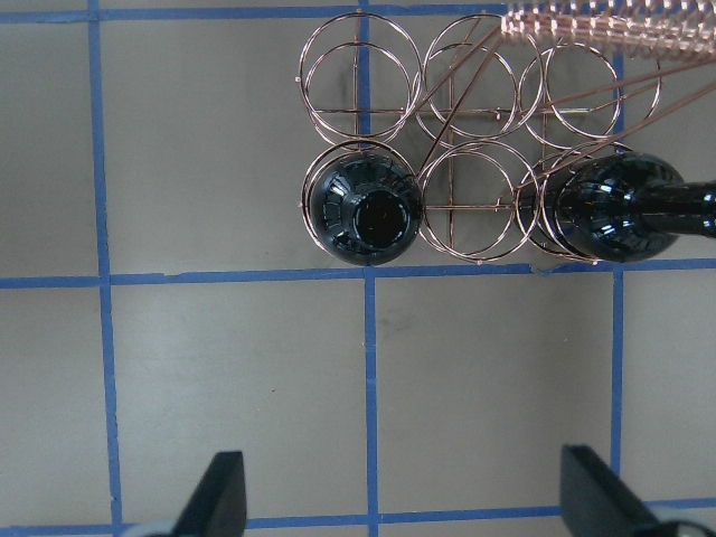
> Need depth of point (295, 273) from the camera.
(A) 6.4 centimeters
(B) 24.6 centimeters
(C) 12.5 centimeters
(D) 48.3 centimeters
D
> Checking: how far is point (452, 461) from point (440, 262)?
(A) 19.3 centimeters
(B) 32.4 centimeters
A
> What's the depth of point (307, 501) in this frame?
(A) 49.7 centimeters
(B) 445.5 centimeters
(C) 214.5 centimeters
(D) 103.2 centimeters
A
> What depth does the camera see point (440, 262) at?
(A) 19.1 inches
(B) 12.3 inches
A
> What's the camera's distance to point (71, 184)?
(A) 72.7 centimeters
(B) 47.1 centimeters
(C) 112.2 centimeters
B
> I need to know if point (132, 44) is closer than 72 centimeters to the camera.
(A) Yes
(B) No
A
